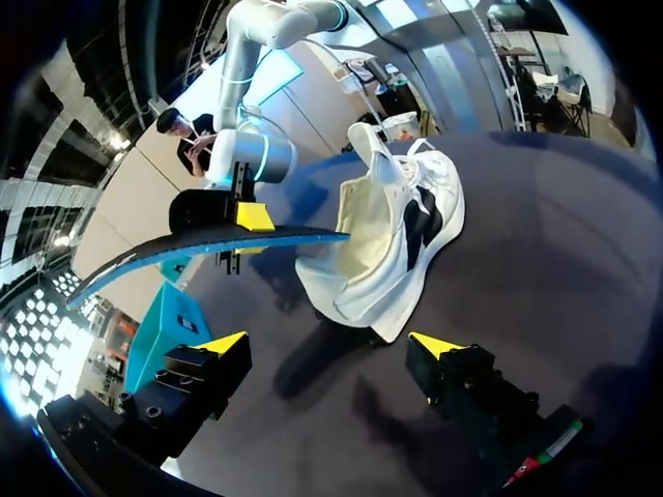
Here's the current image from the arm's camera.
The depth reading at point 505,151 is 10 inches.
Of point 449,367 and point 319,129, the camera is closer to point 449,367.
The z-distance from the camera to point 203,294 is 25 inches.
